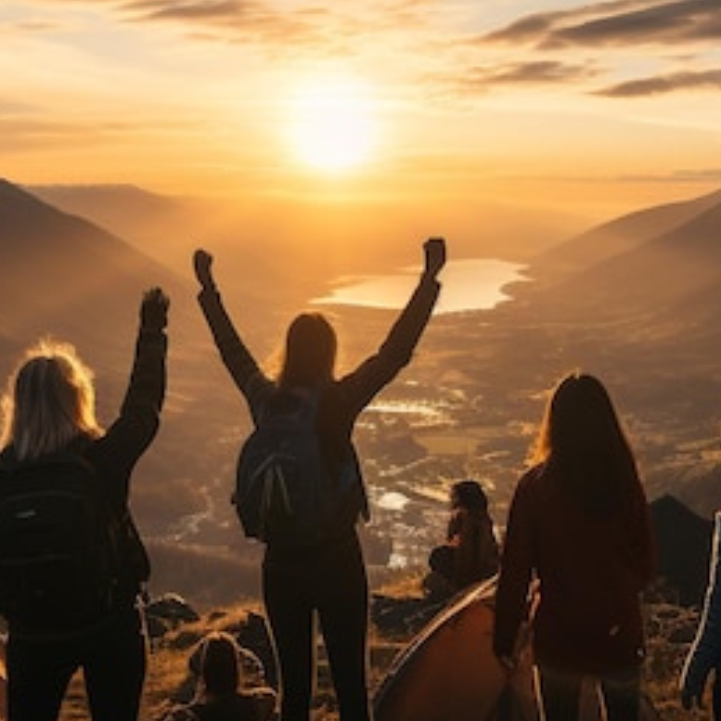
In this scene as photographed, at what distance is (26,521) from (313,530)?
1879 mm

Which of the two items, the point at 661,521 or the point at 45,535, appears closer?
the point at 45,535

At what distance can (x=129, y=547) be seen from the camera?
275 inches

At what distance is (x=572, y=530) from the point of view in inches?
286

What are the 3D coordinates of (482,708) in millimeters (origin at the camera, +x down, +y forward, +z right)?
(3164, 10576, 1110)

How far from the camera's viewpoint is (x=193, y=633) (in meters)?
20.2

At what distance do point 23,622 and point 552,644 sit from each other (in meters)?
3.21

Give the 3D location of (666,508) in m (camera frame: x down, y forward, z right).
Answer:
(3.45, 27.17, 7.07)

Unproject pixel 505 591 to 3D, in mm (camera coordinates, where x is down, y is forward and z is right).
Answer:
(1484, 7481, 924)

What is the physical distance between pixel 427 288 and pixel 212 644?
5754 mm

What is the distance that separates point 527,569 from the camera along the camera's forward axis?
749cm

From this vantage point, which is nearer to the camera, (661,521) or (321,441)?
(321,441)

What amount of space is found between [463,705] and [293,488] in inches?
163

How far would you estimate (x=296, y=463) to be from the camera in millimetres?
7549

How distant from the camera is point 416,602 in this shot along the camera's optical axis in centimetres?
2067

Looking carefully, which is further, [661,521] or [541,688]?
[661,521]

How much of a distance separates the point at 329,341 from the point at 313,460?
84 cm

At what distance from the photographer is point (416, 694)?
1085 cm

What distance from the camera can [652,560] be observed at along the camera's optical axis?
24.2 ft

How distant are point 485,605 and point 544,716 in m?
2.99

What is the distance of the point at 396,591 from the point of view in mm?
22545
